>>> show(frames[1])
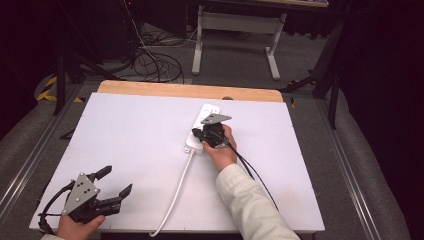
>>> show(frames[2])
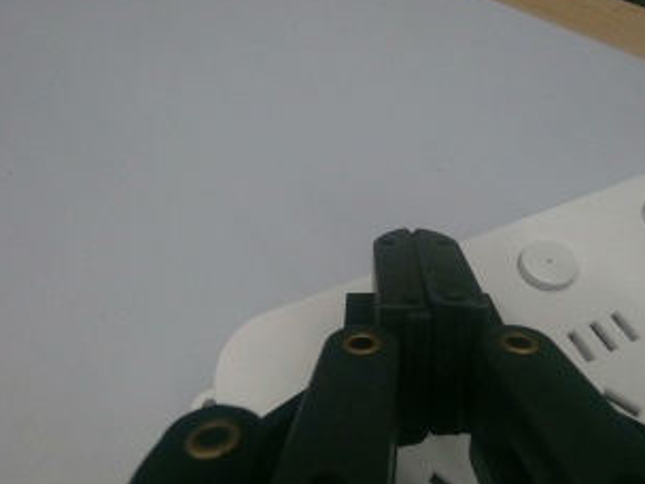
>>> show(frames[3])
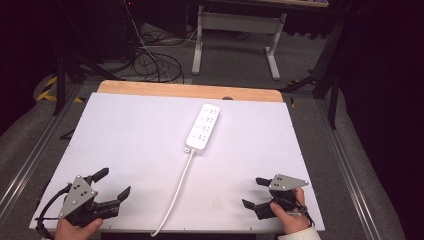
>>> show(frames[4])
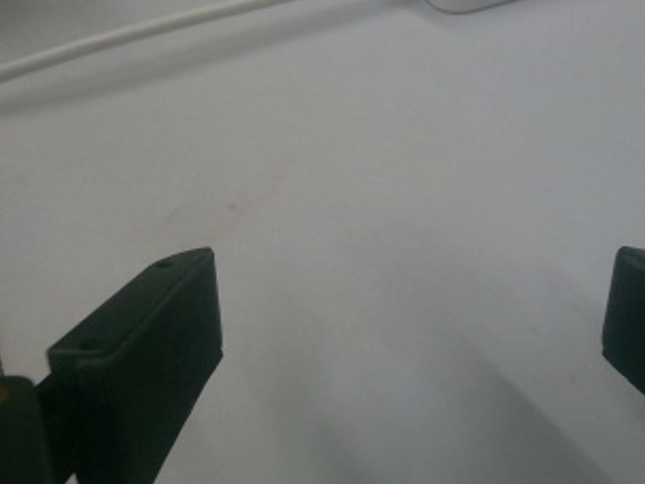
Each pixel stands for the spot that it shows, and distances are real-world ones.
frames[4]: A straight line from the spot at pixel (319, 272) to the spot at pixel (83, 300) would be 0.08 metres long.
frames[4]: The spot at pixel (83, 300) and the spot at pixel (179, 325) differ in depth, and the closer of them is the spot at pixel (179, 325).
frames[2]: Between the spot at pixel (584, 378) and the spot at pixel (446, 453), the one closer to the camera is the spot at pixel (584, 378).
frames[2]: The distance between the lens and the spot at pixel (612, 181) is 0.18 metres.
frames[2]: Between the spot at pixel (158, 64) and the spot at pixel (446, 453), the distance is 0.25 metres.
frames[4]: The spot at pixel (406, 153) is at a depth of 0.18 metres.
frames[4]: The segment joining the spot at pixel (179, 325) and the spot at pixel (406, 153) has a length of 0.13 metres.
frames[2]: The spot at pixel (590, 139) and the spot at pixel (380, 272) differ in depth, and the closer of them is the spot at pixel (380, 272).
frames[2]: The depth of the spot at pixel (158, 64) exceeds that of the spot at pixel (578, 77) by 0.04 metres.
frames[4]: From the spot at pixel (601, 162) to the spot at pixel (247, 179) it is 0.13 metres.
